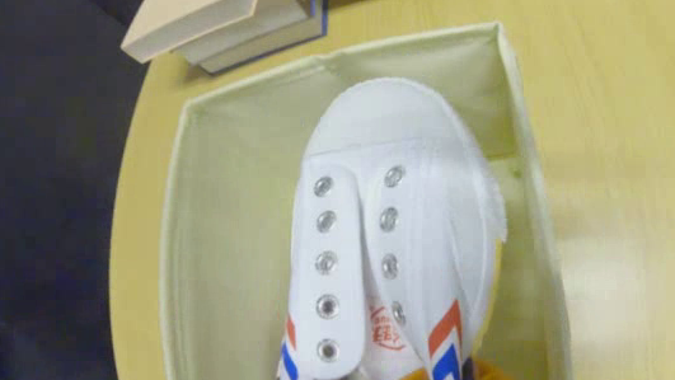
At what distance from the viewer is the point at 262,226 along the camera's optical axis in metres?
0.290

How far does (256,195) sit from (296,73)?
0.377 feet

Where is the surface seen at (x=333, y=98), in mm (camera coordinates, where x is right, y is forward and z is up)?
(-4, 230, 59)

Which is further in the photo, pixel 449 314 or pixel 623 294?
pixel 623 294

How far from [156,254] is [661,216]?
50.8cm

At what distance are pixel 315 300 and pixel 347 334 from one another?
19mm

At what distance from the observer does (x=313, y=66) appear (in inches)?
7.98

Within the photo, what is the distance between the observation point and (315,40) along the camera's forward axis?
0.443m

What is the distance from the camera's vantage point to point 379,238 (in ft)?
0.485

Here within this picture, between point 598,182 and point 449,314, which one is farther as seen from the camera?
point 598,182

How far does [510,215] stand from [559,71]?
6.71 inches

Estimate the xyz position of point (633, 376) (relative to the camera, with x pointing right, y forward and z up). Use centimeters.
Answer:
(20.2, 20.8, -16.0)

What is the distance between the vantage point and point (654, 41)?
28.9cm

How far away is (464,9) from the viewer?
389mm

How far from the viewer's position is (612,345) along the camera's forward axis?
226 millimetres

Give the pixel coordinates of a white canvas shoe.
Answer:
(392, 239)

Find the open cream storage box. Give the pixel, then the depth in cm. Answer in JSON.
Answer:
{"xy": [226, 214], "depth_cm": 25.5}

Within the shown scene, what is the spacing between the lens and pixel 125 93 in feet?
2.623

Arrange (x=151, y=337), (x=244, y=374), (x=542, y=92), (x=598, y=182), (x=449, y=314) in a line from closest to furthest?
(x=449, y=314) → (x=244, y=374) → (x=598, y=182) → (x=542, y=92) → (x=151, y=337)
